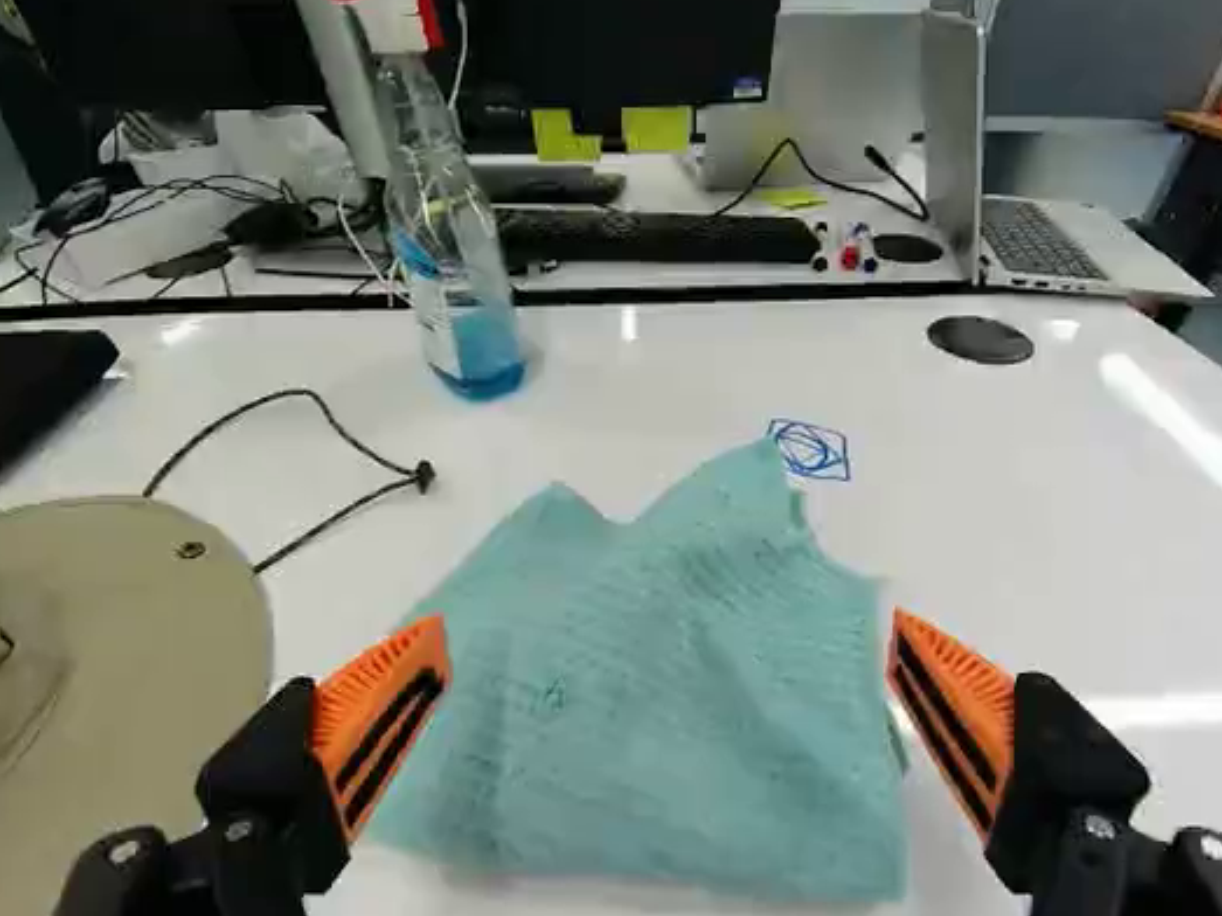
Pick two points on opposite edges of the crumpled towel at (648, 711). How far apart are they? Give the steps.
Physical span ≈ 17.2 cm
Edge pixels: (634, 879), (667, 490)
Span in pixels = sqrt((667 - 634)^2 + (879 - 490)^2) = 390 px
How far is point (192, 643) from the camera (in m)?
0.252
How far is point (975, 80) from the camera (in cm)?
47.5
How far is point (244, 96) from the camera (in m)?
0.482
